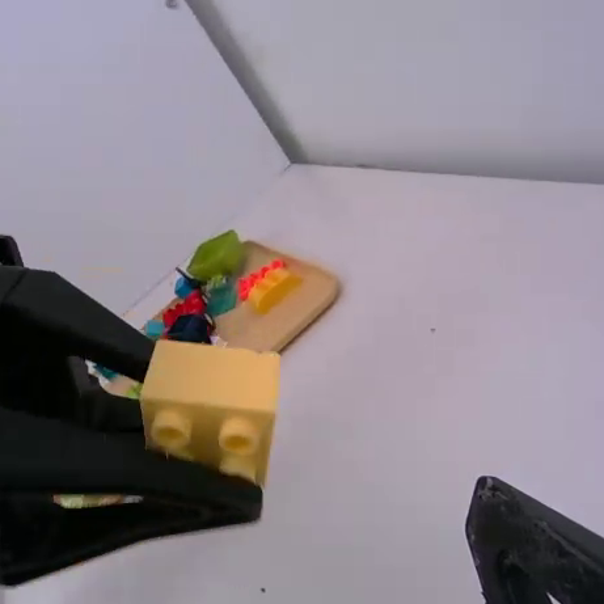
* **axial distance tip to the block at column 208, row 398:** 3.0 cm.
